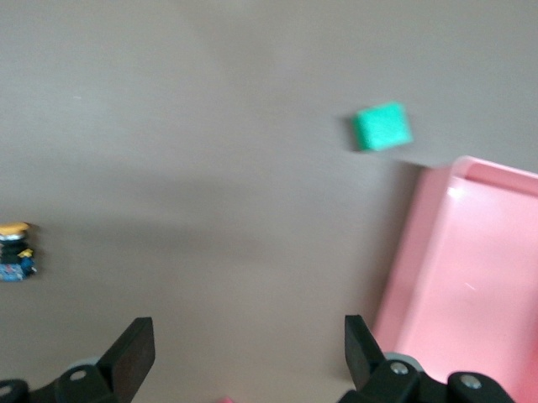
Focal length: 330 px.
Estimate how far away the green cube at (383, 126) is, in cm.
40.5
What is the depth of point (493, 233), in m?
0.45
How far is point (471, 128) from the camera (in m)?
0.44
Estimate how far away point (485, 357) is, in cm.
47.4
